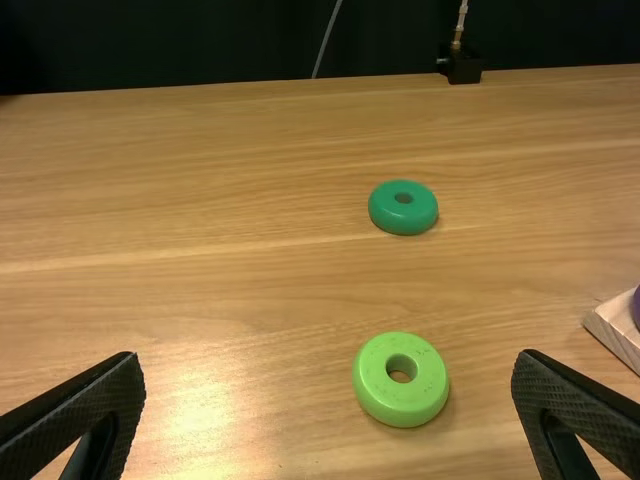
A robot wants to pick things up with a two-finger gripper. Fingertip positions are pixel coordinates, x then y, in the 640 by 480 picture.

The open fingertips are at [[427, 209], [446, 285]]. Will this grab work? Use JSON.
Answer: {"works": false, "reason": "finger_hits_object"}

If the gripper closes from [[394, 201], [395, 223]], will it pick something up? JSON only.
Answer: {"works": false, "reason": "too_narrow"}

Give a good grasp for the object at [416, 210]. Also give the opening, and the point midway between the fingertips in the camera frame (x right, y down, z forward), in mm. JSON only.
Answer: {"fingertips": [[356, 205], [449, 219]], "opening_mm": 79, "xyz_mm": [67, -22, 333]}

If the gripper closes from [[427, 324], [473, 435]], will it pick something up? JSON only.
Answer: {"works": false, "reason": "slips"}

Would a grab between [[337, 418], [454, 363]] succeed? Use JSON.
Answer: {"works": true}

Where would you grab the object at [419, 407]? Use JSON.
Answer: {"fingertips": [[335, 364], [464, 407]]}

